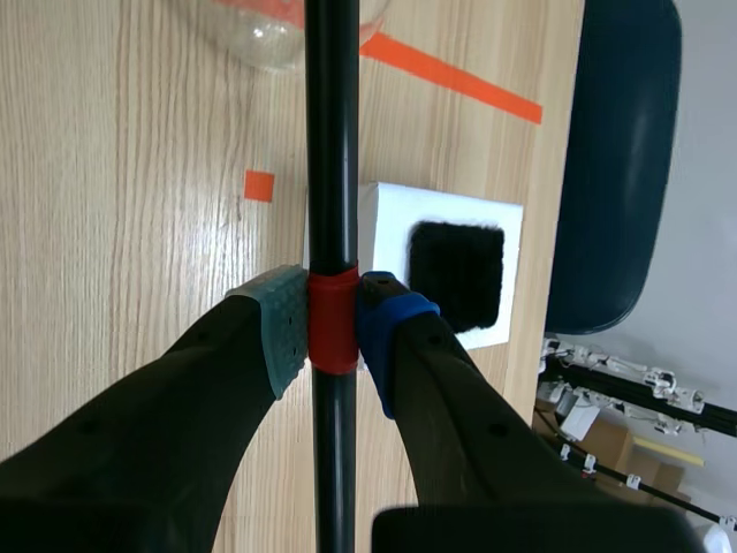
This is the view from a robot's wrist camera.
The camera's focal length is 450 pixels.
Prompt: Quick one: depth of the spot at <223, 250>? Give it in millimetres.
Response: 287 mm.

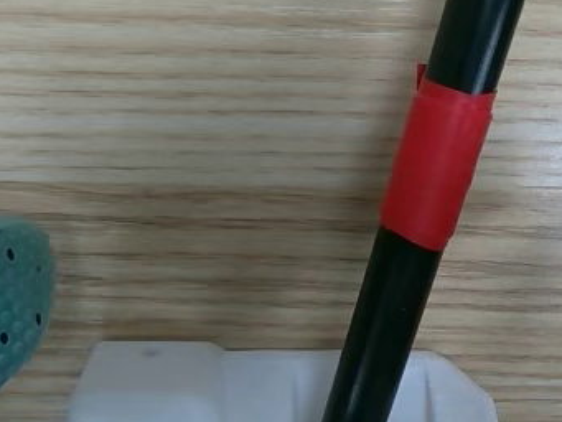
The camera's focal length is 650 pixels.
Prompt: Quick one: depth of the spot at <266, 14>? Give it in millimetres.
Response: 122 mm.

